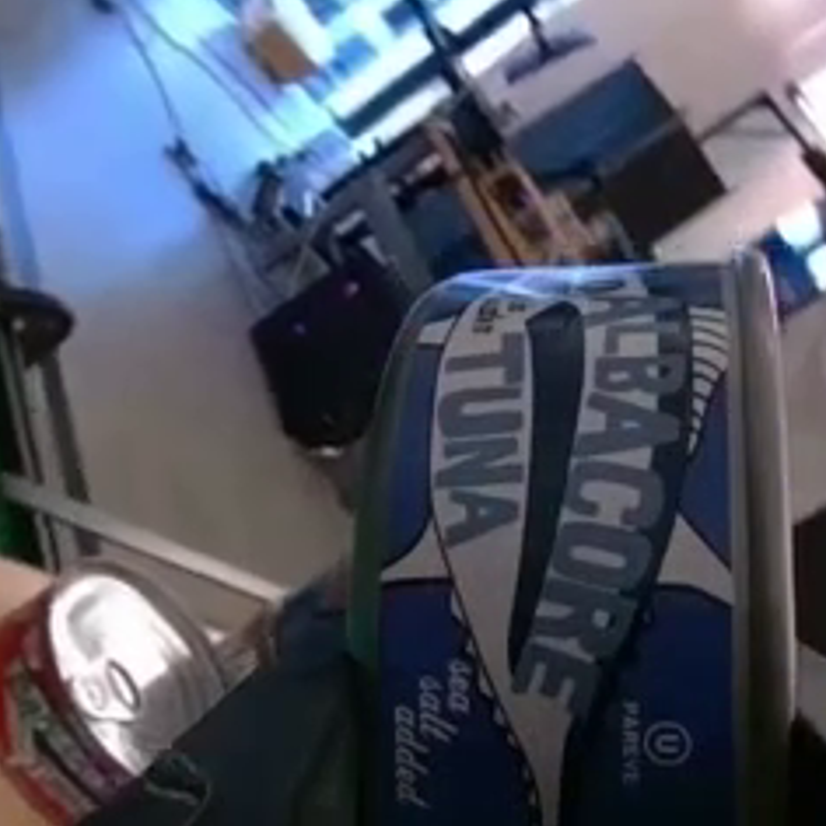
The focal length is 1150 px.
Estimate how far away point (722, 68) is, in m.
4.553
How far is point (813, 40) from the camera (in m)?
4.509
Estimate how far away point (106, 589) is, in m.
0.370
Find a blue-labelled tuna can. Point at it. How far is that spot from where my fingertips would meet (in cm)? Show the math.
Where the fingertips would meet: at (558, 670), depth ≈ 10.9 cm
Blue-labelled tuna can: at (558, 659), depth ≈ 8.4 cm
Forward = object depth - fingertip depth = 8.4 - 10.9 = -2.5 cm
Right of the fingertips ≈ -0.2 cm
Down from the fingertips ≈ -0.5 cm
Straight-line distance = sqrt(forward^2 + right^2 + down^2) = sqrt((-2.5)^2 + (-0.2)^2 + (-0.5)^2) = 2.6 cm
